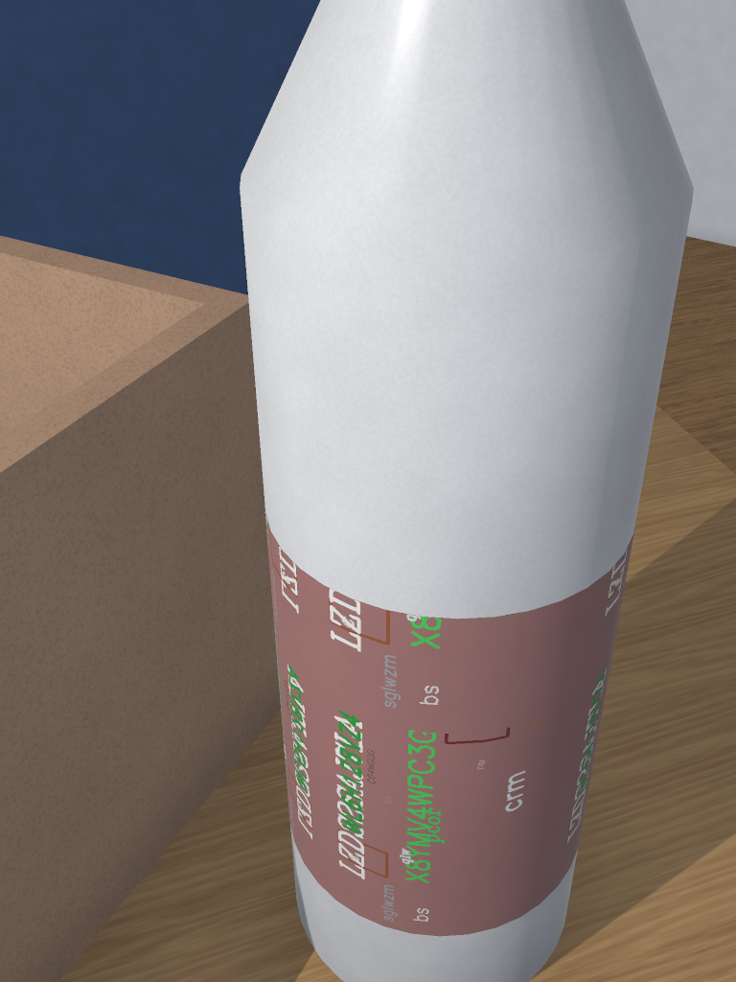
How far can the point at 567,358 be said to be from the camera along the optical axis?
0.185m

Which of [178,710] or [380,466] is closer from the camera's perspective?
[380,466]

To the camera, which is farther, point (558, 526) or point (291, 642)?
point (291, 642)

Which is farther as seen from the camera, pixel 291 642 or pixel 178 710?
pixel 178 710

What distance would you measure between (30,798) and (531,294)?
0.192 meters

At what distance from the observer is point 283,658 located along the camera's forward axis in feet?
0.856

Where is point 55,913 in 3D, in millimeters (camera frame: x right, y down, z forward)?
(-90, 122, 303)

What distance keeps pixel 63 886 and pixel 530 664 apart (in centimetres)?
16.4

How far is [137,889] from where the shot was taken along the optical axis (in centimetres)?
34.0

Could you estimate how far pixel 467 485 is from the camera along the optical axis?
7.74 inches

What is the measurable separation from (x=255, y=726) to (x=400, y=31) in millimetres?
275

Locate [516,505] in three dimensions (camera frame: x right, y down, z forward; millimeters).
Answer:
(28, 3, 201)

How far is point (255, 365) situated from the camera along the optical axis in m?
0.221

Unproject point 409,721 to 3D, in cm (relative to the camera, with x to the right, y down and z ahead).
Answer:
(0.9, 5.2, 23.6)

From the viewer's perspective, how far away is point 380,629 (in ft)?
0.729

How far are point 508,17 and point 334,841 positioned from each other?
7.97 inches

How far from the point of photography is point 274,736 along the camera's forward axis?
39.2 cm

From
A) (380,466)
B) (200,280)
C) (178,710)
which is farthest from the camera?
(200,280)

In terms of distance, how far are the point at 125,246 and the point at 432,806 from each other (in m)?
2.173

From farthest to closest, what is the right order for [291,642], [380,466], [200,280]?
[200,280] → [291,642] → [380,466]

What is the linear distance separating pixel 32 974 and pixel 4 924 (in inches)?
1.14

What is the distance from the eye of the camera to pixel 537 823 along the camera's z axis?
0.265 meters

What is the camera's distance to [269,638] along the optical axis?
1.239 ft
